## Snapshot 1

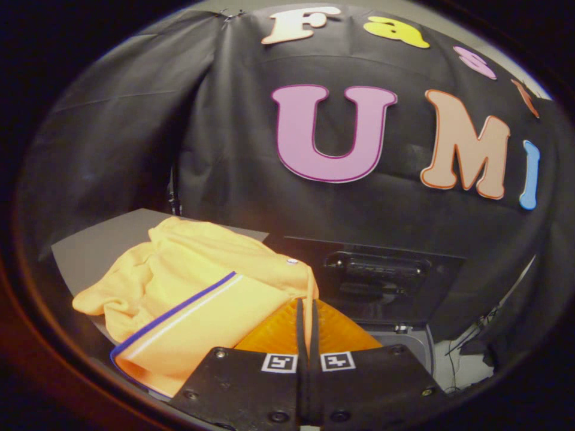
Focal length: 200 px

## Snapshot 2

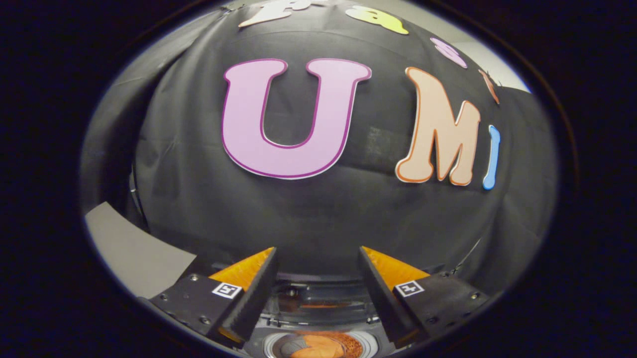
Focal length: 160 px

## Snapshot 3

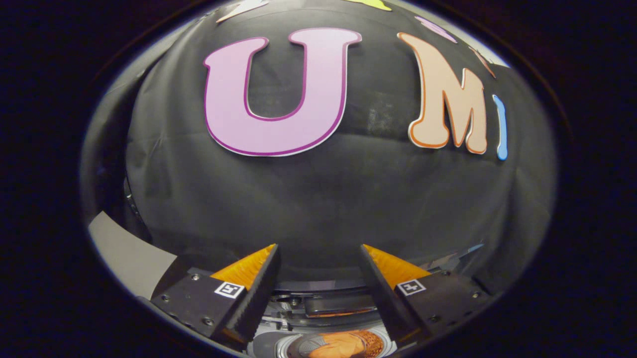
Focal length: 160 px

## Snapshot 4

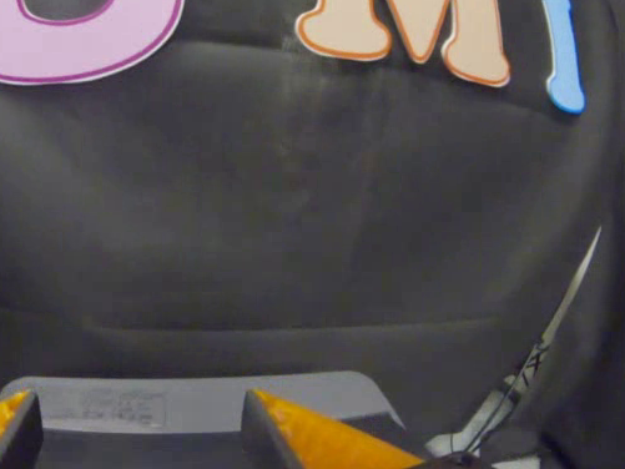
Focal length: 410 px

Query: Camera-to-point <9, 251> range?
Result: About 26.1 centimeters.
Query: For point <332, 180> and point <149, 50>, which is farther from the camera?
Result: Point <332, 180>.
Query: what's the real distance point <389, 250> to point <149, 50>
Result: About 27.3 centimeters.
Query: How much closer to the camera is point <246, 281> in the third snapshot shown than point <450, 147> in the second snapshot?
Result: 22.0 centimeters.
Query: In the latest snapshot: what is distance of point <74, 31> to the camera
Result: About 21.9 centimeters.
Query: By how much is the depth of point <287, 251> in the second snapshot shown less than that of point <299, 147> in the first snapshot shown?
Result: 10.5 centimeters.
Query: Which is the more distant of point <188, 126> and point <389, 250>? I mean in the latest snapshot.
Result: Point <389, 250>.
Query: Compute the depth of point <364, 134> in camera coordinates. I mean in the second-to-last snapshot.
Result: About 25.6 centimeters.
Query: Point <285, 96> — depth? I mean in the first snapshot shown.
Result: About 45.8 centimeters.
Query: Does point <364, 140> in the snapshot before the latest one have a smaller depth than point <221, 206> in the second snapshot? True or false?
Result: True.
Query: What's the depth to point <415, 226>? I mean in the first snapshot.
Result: About 45.1 centimeters.
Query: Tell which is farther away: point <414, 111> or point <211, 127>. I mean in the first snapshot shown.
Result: Point <211, 127>.
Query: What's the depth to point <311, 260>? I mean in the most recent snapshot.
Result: About 35.2 centimeters.
